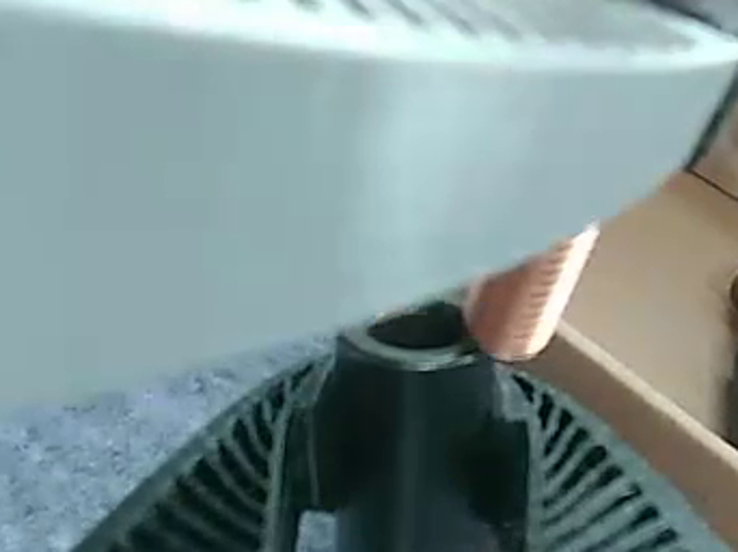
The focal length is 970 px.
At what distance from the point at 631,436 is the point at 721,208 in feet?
0.496

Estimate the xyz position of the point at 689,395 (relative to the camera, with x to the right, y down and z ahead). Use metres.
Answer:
(0.093, 0.035, 0.278)

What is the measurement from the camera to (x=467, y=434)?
0.377 feet

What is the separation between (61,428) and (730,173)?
233 millimetres

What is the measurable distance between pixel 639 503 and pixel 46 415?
18.6cm

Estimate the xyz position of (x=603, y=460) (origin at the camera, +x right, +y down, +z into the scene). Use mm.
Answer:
(25, 20, 104)

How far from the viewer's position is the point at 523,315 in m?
0.106

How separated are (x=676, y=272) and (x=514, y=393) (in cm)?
21.4

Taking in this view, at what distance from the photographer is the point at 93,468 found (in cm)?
24.0

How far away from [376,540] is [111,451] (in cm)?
13.6

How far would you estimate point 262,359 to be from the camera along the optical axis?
269 millimetres

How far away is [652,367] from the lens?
0.931 feet

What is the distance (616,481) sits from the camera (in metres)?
0.100

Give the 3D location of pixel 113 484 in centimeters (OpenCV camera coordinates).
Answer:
(-5.9, 4.8, 23.8)

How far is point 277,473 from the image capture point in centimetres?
10.5

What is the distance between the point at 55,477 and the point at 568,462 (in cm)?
16.5

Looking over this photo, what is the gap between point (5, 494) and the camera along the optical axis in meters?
0.234

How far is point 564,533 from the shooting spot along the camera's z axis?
3.70 inches
